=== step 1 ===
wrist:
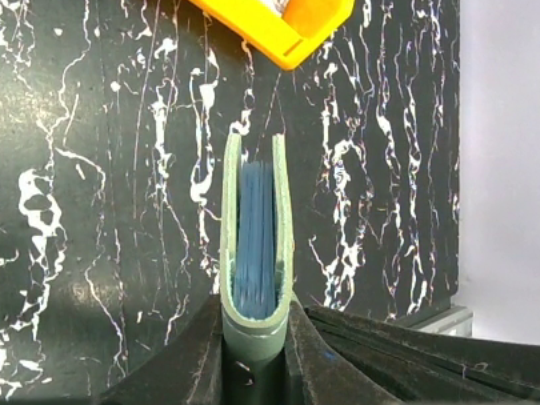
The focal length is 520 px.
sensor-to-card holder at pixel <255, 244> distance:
11.9 centimetres
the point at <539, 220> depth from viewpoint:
67.1 centimetres
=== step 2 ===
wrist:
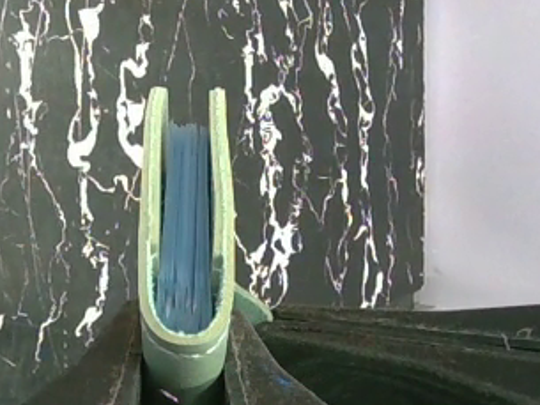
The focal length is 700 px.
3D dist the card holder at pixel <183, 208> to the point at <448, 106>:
66.7 centimetres
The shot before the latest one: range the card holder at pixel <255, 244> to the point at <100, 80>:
28.0 centimetres
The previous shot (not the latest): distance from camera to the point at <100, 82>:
35.9 centimetres
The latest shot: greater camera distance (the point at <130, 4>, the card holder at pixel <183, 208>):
the point at <130, 4>
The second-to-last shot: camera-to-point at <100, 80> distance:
35.9 centimetres
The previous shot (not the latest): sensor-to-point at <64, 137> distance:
34.3 centimetres
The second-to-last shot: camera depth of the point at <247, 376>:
11.1 centimetres
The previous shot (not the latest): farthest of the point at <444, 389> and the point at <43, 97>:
the point at <43, 97>
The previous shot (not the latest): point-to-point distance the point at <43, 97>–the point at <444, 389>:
30.1 centimetres
